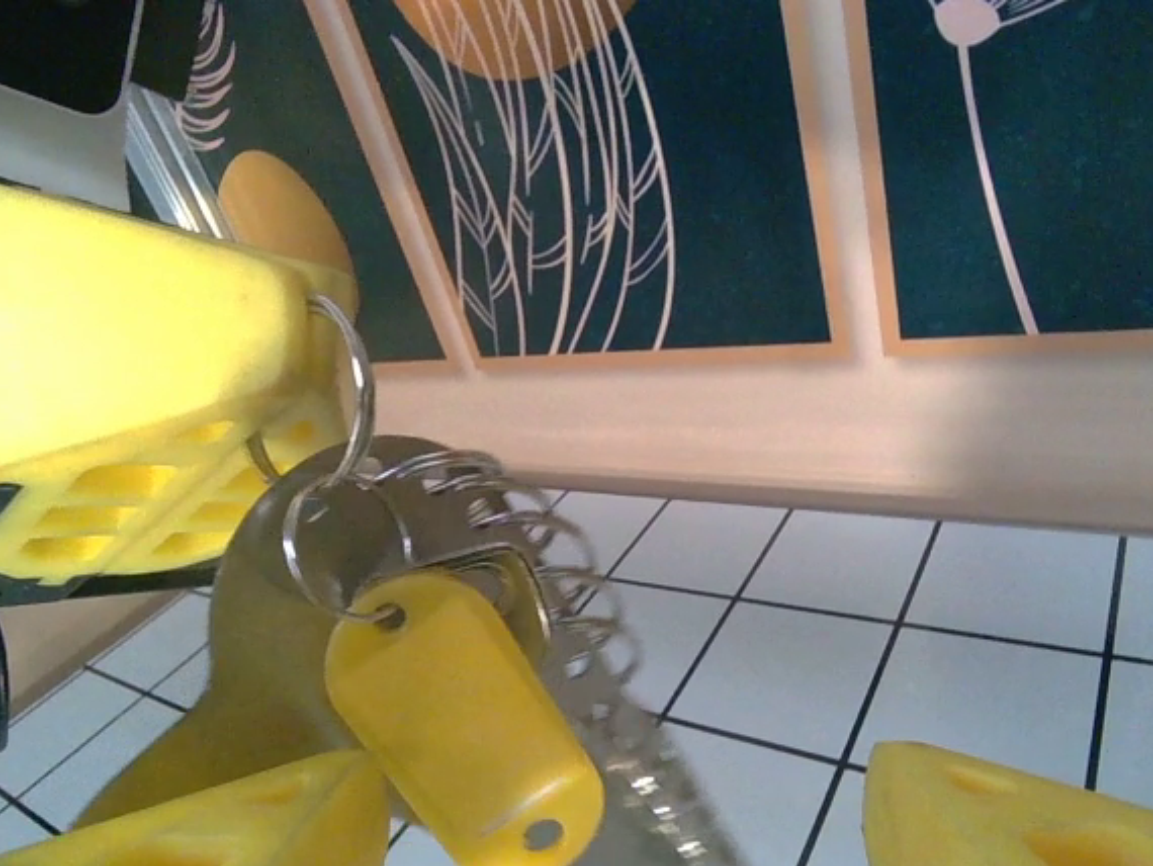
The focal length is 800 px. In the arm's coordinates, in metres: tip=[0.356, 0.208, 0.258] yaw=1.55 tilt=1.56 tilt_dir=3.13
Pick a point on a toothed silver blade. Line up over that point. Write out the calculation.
Toothed silver blade: pixel (648, 860)
Going straight down, the gripper lands at: (623, 789)
Gap right in the image ≈ -0.003 m
Gap up in the image ≈ 0.009 m (as if seen from straight overhead; perspective puts the point's pixel below the landing spot)
Image right, in the arm's axes = (cos(yaw), sin(yaw)) = (cos(1.55), sin(1.55)) = (0.021, 1.000)
Image up, in the arm's axes = (-sin(yaw), cos(yaw)) = (-1.000, 0.021)
Move = gap right * image right + gap up * image up = -0.003 * (0.021, 1.000) + 0.009 * (-1.000, 0.021) = (-0.009, -0.003) m
Goal = tip + move = (0.356, 0.208) + (-0.009, -0.003) = (0.347, 0.205) m
Length of the move = sqrt((-0.009)^2 + (-0.003)^2) = 0.009 m
Lined up already (within 0.02 m)? 0.009 < 0.02, so yes
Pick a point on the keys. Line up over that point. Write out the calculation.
Keys: pixel (468, 739)
Going straight down, the gripper lands at: (623, 789)
Gap right in the image ≈ -0.016 m
Gap up in the image ≈ 0.003 m
Image right, in the arm's axes = (cos(yaw), sin(yaw)) = (cos(1.55), sin(1.55)) = (0.021, 1.000)
Image up, in the arm's axes = (-sin(yaw), cos(yaw)) = (-1.000, 0.021)
Move = gap right * image right + gap up * image up = -0.016 * (0.021, 1.000) + 0.003 * (-1.000, 0.021) = (-0.003, -0.016) m
Goal = tip + move = (0.356, 0.208) + (-0.003, -0.016) = (0.353, 0.192) m
Length of the move = sqrt((-0.003)^2 + (-0.016)^2) = 0.016 m
Lined up already (within 0.02 m)? 0.016 < 0.02, so yes
